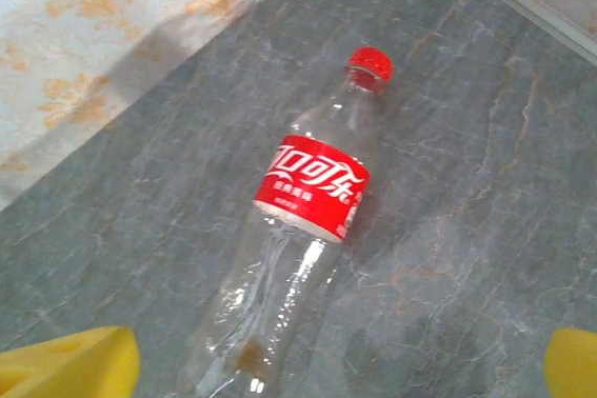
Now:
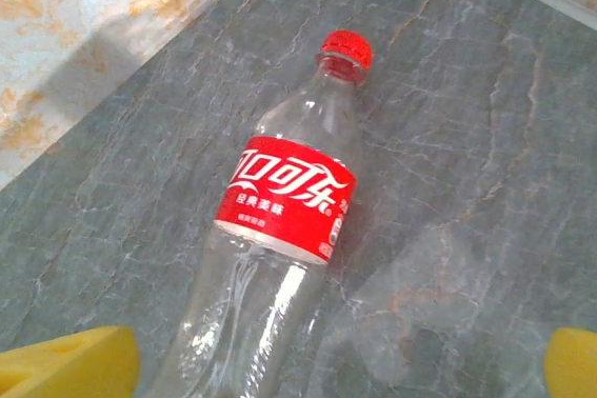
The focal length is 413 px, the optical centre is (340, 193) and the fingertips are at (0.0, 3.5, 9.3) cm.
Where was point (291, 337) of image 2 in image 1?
[308, 299]
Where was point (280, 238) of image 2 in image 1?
[308, 219]
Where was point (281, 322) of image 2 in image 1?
[303, 285]
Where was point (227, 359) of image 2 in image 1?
[258, 311]
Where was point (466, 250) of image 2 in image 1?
[456, 239]
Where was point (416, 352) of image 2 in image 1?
[407, 318]
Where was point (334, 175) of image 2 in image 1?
[353, 172]
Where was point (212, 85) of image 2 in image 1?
[250, 80]
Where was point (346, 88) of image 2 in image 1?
[368, 96]
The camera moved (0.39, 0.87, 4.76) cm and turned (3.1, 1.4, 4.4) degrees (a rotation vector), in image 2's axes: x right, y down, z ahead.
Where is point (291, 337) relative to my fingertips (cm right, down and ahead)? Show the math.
Same point in image 1: (308, 299)
Lens distortion: small, but the shift is too small to rely on once the turn is undone
Depth: about 19.8 cm
Right of the camera = (x - centre x) * depth / focal length = (291 - 340) * 19.8 / 413 = -2.3 cm
Down from the camera = (y - centre y) * depth / focal length = (337 - 193) * 19.8 / 413 = 6.9 cm
Offset = (right, down, depth) - fingertips = (-2.3, 6.9, 19.8) - (0.0, 3.5, 9.3) = (-2.3, 3.4, 10.5) cm
Between the fingers? no
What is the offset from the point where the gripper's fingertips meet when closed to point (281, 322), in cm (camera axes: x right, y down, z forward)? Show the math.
Same point in image 1: (303, 285)
Lens distortion: small
Without the rotation = (303, 285) rotated by (-3.1, -1.4, -4.4) degrees = (300, 312)
Disparity in x = 300 - 281 = 19 px
Pixels from centre = 300 - 340 = -40 px
Depth = (focal length * move right - pixels from centre * move ahead) / disparity = (413 * 0.39 - (-40) * 4.76) / 19 = (161.07 - (-190.4)) / 19 = 351.47 / 19 = 18.5 cm
Right of the camera = (x - centre x) * depth / focal length = (281 - 340) * 18.5 / 413 = -2.6 cm
Down from the camera = (y - centre y) * depth / focal length = (322 - 193) * 18.5 / 413 = 5.8 cm
Offset = (right, down, depth) - fingertips = (-2.6, 5.8, 18.5) - (0.0, 3.5, 9.3) = (-2.6, 2.3, 9.2) cm
Between the fingers? no
